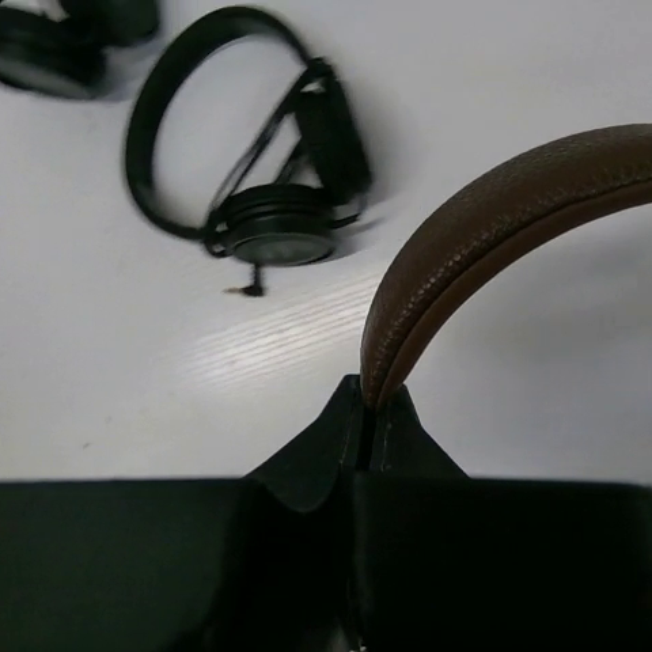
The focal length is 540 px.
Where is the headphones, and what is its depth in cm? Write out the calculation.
Pixel: (281, 223)
Opposite edges: (184, 238), (319, 58)
Size in the image = √((319 - 184)² + (238 - 58)²) = 225 px
Physical size ≈ 13.2 cm
Distance from the camera = focal length × physical size / size in the image = 540 × 13.2 / 225 = 31.7 cm
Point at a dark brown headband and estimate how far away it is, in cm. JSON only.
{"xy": [577, 179], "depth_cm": 10.0}
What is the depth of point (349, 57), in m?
0.35
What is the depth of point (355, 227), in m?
0.35
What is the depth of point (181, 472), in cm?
37.1
